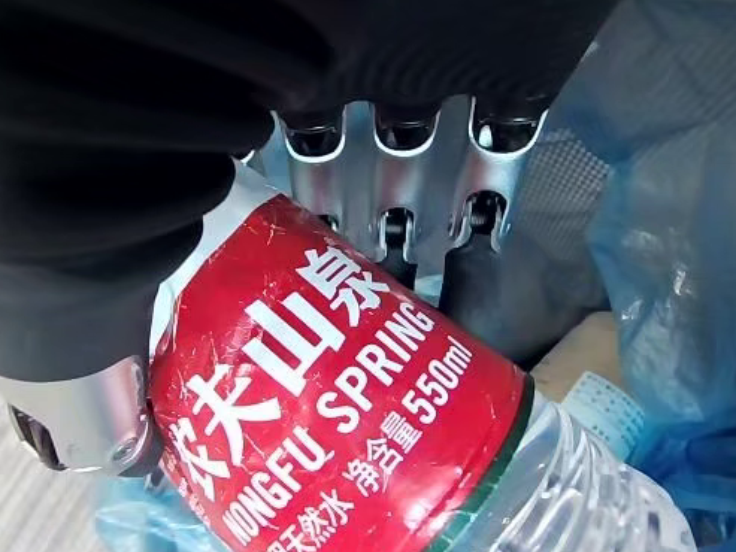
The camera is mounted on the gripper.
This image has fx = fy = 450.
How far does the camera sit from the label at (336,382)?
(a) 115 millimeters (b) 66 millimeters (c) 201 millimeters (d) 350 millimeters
b
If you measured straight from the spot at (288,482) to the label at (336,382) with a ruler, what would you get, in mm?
17 millimeters
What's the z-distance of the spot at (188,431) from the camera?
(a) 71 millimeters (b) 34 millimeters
a
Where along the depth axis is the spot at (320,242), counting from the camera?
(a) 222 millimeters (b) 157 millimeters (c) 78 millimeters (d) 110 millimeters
c
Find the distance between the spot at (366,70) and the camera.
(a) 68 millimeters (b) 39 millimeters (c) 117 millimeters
a
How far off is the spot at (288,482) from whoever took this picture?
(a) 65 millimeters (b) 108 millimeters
a
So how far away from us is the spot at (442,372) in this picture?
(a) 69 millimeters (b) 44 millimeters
a
